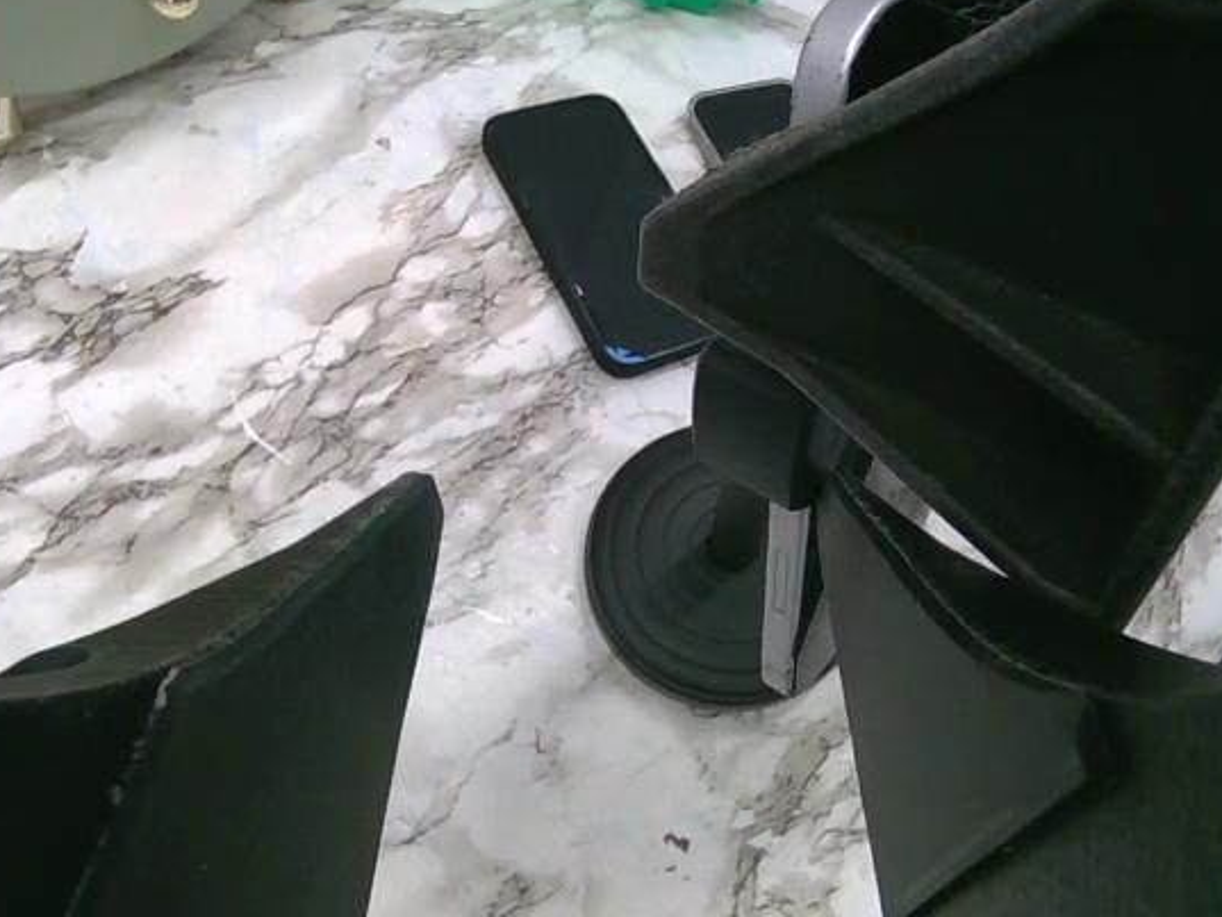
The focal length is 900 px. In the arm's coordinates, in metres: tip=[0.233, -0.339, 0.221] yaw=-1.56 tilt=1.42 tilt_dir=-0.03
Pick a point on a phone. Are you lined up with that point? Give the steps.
Phone: pixel (579, 176)
Spot straight below the gripper: (503, 720)
Error right in the image ~ 0.012 m
Error up in the image ~ 0.247 m
Image right, in the arm's axes = (cos(yaw), sin(yaw)) = (cos(-1.56), sin(-1.56)) = (0.011, -1.000)
Image up, in the arm's axes = (-sin(yaw), cos(yaw)) = (1.000, 0.011)
Move = error right * image right + error up * image up = 0.012 * (0.011, -1.000) + 0.247 * (1.000, 0.011) = (0.247, -0.009) m
New position = tip + move = (0.233, -0.339) + (0.247, -0.009) = (0.480, -0.348) m
Length of the move = sqrt(0.247**2 + (-0.009)**2) = 0.247 m
Lined up (within 0.02 m)? 0.247 >= 0.02, so no
